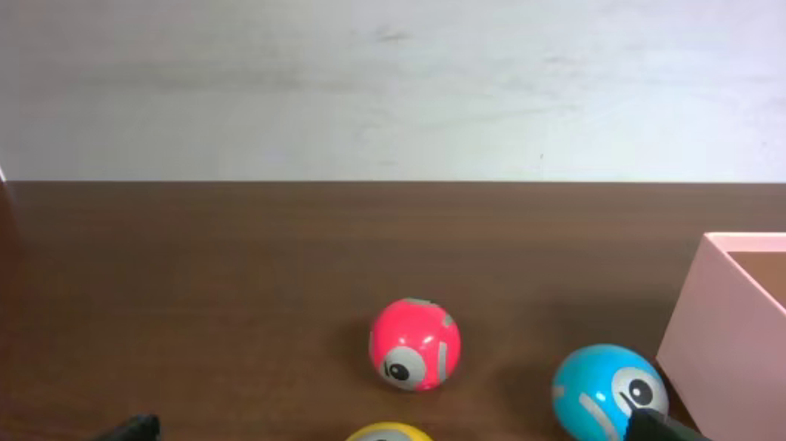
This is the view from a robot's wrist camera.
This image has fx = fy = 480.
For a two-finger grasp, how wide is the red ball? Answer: Approximately 55 mm.
